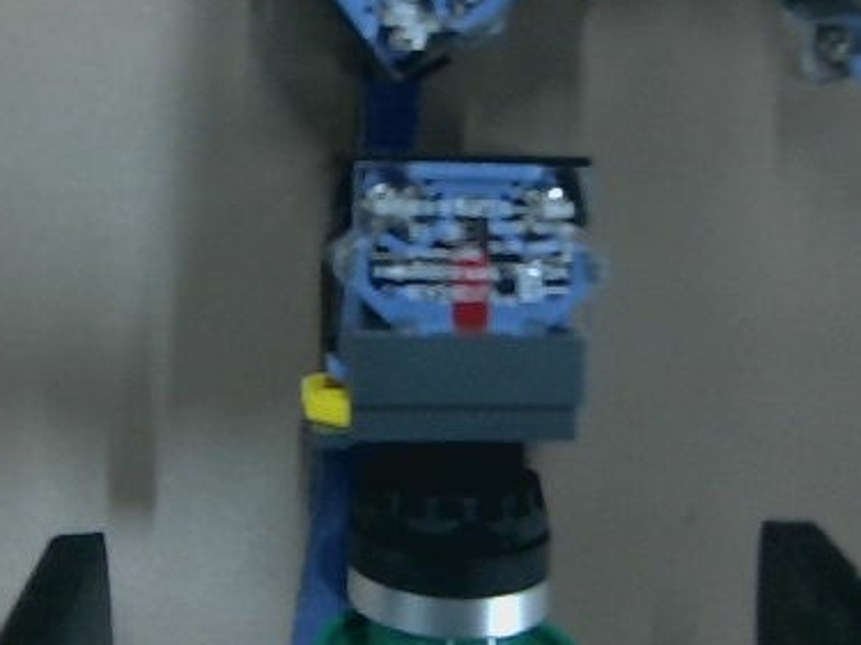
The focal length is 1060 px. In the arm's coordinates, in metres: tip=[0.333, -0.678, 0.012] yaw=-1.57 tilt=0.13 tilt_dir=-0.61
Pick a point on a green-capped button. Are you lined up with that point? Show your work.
Green-capped button: pixel (455, 375)
Spot straight below the gripper: (424, 553)
Offset right in the picture ≈ 0.003 m
Offset up in the picture ≈ 0.031 m
Picture right, in the arm's axes = (cos(yaw), sin(yaw)) = (cos(-1.57), sin(-1.57)) = (0.001, -1.000)
Picture up, in the arm's axes = (-sin(yaw), cos(yaw)) = (1.000, 0.001)
Move = offset right × picture right + offset up × picture up = 0.003 × (0.001, -1.000) + 0.031 × (1.000, 0.001) = (0.031, -0.003) m
New position = tip + move = (0.333, -0.678) + (0.031, -0.003) = (0.364, -0.681) m
Length of the move = √(0.031² + (-0.003)²) = 0.031 m
Lined up (within 0.02 m)? 0.031 ≥ 0.02, so no
